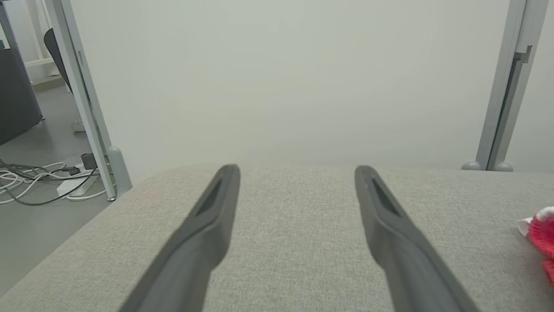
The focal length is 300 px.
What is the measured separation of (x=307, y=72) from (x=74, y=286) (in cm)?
56.2

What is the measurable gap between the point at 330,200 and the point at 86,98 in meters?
0.930

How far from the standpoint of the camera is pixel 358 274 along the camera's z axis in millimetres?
252

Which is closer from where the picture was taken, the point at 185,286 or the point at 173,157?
the point at 185,286

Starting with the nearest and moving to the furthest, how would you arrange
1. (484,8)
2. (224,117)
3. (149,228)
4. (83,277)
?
(83,277) → (149,228) → (484,8) → (224,117)

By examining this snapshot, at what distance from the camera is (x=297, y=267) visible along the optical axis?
26.9 centimetres

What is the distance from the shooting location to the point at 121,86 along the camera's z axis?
830 millimetres

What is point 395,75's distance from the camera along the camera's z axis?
24.90 inches

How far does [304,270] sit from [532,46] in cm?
64.2

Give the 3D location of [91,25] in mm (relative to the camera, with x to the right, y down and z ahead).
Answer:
(-454, -322, 770)

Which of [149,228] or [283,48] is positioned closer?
[149,228]

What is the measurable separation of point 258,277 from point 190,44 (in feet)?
2.028

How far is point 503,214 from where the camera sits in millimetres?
298

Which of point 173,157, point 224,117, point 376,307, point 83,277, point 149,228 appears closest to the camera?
point 376,307

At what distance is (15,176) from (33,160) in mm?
194

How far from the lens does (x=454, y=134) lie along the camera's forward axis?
0.655 meters

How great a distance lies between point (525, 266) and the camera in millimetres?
233

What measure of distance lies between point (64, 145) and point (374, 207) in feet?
6.387

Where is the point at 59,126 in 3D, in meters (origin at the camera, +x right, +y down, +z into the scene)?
(-1.322, -0.177, 1.936)

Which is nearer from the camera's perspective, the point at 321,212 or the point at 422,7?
the point at 321,212

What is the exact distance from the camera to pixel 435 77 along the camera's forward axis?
613 millimetres

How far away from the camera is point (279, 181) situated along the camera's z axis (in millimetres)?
431

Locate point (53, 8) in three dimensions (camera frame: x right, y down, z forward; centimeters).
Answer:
(-59.6, -39.4, 83.5)
